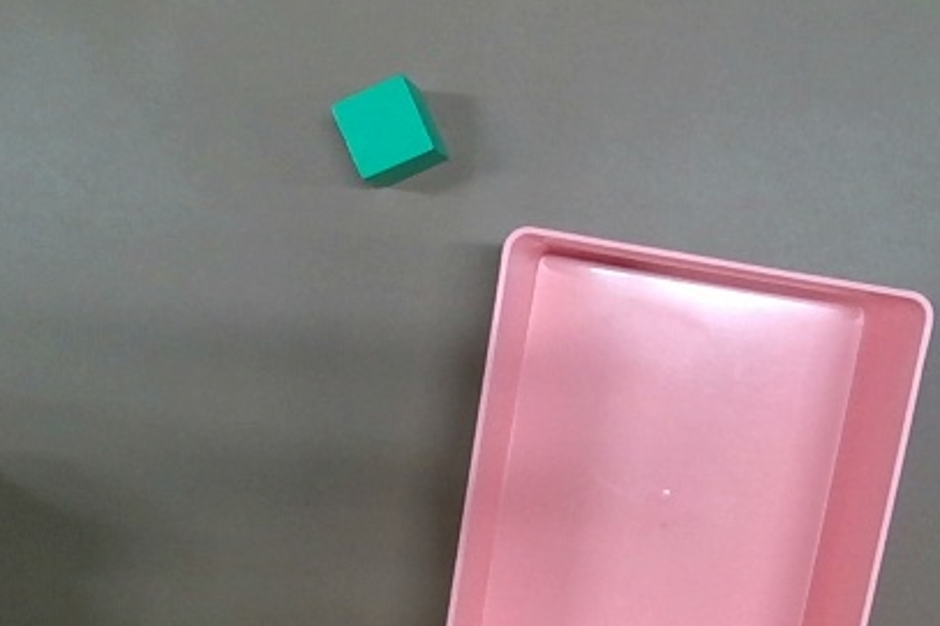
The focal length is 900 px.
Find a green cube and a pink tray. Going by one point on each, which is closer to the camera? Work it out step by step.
Green cube: at (386, 123), depth: about 54.0 cm
Pink tray: at (694, 421), depth: about 60.2 cm
Comparison: 54.0 < 60.2
Closer: green cube
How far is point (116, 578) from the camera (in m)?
0.633
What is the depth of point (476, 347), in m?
0.603
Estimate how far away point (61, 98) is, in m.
0.592
